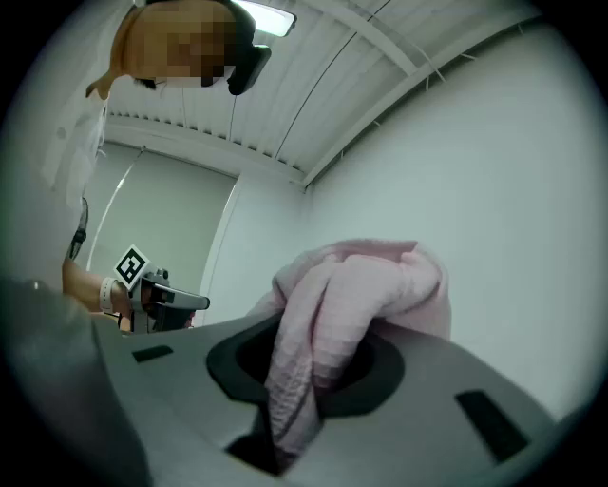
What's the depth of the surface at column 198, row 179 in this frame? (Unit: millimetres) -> ~1612 millimetres
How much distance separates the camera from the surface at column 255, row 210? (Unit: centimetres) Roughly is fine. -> ~179 centimetres
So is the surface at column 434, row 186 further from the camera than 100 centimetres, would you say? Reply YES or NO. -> NO
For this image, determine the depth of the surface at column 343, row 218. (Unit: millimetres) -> ~1271 millimetres
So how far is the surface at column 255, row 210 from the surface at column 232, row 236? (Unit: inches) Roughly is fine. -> ~18 inches
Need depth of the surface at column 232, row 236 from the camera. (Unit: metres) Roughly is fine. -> ~1.57 metres
